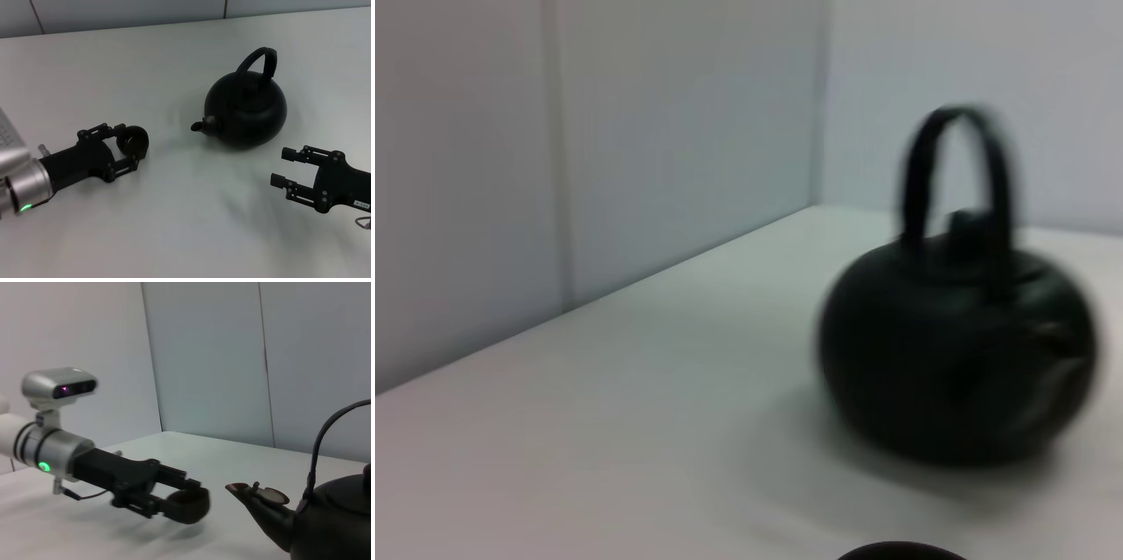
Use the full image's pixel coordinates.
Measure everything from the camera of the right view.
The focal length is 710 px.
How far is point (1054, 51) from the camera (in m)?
0.691
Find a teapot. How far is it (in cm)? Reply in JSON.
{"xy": [954, 361], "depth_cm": 29.1}
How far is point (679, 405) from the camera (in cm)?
39.0
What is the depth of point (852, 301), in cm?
32.9
